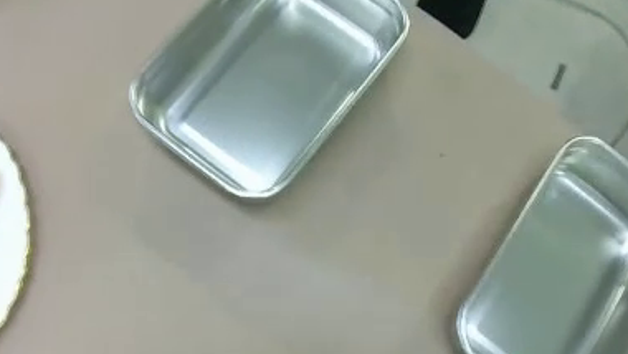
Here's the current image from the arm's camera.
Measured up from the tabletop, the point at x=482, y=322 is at 0.0 centimeters.
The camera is 41.1 centimeters above the tabletop.
